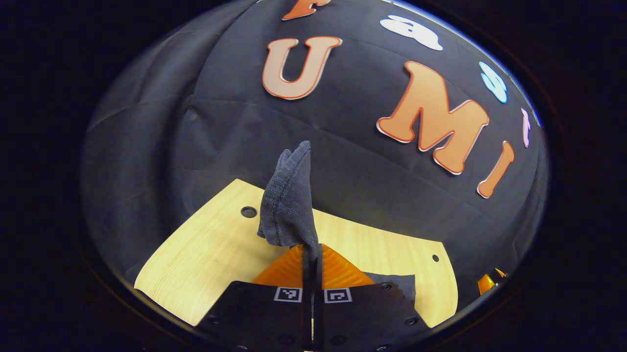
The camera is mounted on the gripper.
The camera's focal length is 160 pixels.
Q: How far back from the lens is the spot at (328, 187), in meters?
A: 0.554m
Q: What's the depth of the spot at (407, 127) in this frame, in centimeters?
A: 37.7cm
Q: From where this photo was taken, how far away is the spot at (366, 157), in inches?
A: 18.5in
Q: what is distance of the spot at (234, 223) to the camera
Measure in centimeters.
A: 39.7cm
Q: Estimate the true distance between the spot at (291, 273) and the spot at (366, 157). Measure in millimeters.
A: 453mm
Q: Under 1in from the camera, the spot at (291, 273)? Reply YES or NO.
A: NO
